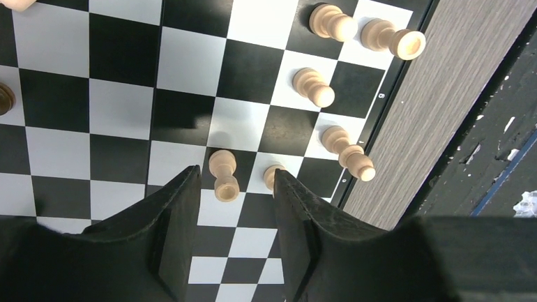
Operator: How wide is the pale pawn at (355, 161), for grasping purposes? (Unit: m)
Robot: 0.014 meters.
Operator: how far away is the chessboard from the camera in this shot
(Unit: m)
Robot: 0.151 meters.
